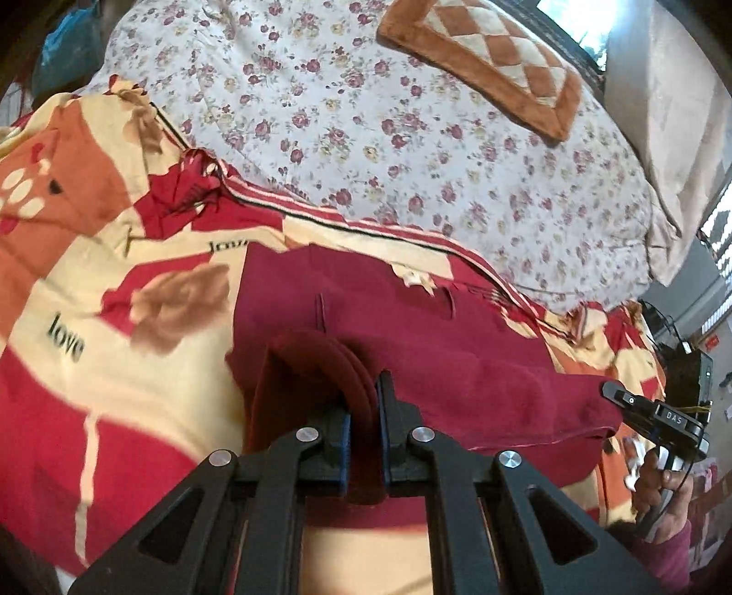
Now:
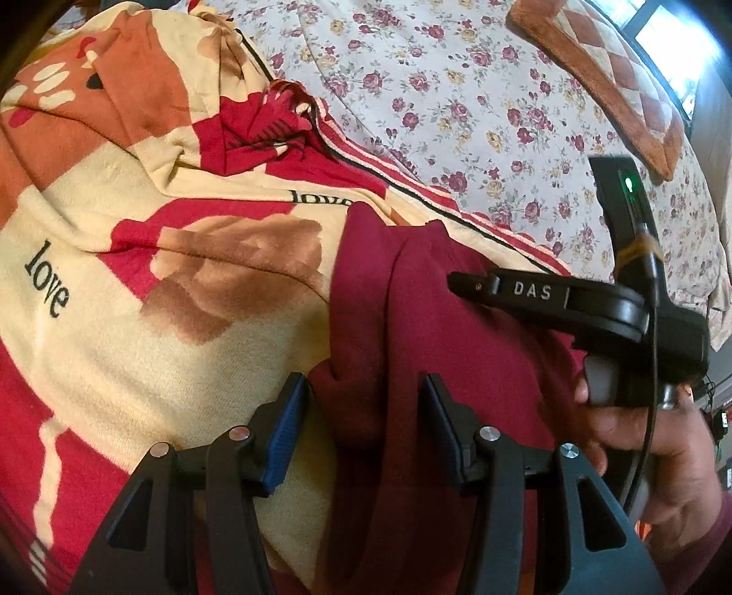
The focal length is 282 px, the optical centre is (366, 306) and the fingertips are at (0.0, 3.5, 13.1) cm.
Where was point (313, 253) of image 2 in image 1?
[224, 288]
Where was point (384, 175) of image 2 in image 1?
[280, 208]
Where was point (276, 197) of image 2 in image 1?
[199, 250]
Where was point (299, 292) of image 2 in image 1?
[217, 314]
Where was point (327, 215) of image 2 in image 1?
[235, 256]
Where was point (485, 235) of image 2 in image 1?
[373, 235]
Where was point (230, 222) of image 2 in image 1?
[172, 276]
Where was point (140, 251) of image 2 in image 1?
[121, 308]
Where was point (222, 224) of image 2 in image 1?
[167, 279]
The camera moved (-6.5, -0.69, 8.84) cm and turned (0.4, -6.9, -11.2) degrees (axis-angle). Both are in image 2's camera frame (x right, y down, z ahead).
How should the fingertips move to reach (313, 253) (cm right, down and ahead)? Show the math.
Same point in image 1: (224, 288)
Lens distortion: too large to triangulate
Depth by eye ≈ 16.1 cm
Right of the camera = (x - centre x) · depth / focal length = (313 - 366) · 16.1 / 282 = -3.0 cm
Down from the camera = (y - centre y) · depth / focal length = (253 - 306) · 16.1 / 282 = -3.0 cm
Offset = (right, down, depth) - fingertips = (-3.0, -3.0, 16.1) - (0.0, 3.5, 13.1) = (-3.0, -6.5, 3.0) cm
Between the fingers? no
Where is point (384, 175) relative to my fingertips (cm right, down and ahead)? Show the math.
Same point in image 1: (280, 208)
Lens distortion: too large to triangulate
Depth by eye ≈ 28.5 cm
Right of the camera ≈ 2.0 cm
Down from the camera ≈ -14.3 cm
Offset = (right, down, depth) - fingertips = (2.0, -14.3, 28.5) - (0.0, 3.5, 13.1) = (2.0, -17.8, 15.4) cm
Between the fingers? no
